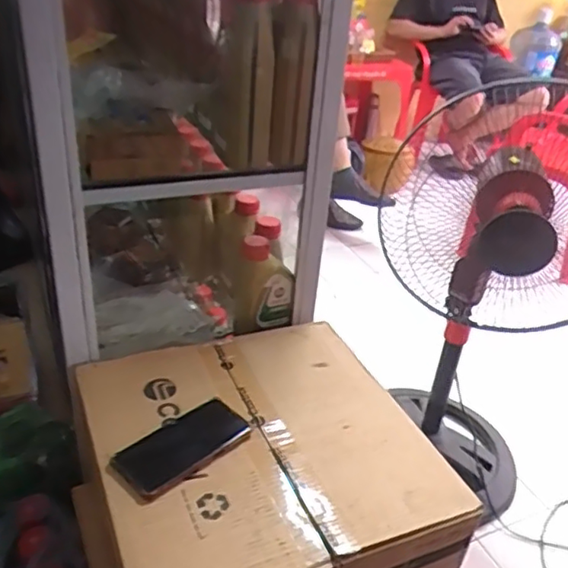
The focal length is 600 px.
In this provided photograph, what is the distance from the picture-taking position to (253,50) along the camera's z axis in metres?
0.77

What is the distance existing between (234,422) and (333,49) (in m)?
0.51

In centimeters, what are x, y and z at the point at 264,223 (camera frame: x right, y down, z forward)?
(-3.3, -10.2, 101.8)

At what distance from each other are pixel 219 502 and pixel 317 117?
0.52 meters

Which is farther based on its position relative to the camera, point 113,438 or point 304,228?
point 304,228

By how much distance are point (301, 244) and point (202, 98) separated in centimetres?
27.3

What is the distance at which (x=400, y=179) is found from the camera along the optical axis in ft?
7.71

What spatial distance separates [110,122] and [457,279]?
714 millimetres

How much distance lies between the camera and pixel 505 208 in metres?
0.99

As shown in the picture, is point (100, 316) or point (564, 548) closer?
point (100, 316)

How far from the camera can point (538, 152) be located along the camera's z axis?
8.100 feet

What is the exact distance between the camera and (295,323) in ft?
3.31

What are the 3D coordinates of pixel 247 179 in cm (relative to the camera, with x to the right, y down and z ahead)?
(-5.3, -15.1, 87.0)

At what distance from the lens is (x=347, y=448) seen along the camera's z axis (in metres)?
0.77

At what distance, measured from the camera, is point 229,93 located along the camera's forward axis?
0.81m

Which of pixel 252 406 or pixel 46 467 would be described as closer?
pixel 252 406

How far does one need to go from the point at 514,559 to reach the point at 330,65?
1.02 metres

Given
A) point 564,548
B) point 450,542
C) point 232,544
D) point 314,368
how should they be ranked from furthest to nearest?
point 564,548, point 314,368, point 450,542, point 232,544

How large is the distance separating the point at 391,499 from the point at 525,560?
0.69 meters

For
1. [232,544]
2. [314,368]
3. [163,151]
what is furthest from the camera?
[314,368]

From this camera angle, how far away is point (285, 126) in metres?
0.84

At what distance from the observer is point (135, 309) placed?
3.383 feet

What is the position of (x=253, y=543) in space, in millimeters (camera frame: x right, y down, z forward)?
(-33, 276, 644)
